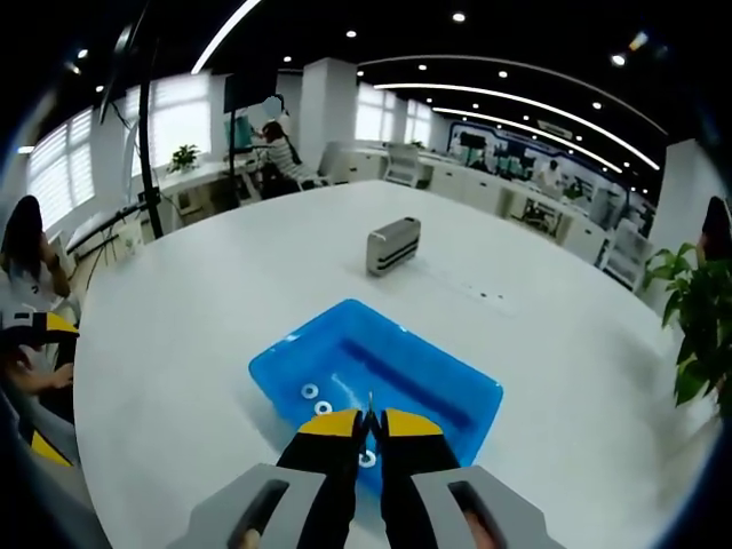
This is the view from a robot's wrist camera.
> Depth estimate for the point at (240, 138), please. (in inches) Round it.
~50 inches
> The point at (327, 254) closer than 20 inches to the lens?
Yes
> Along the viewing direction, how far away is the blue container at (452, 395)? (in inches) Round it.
~8 inches
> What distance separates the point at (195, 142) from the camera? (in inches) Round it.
~105 inches
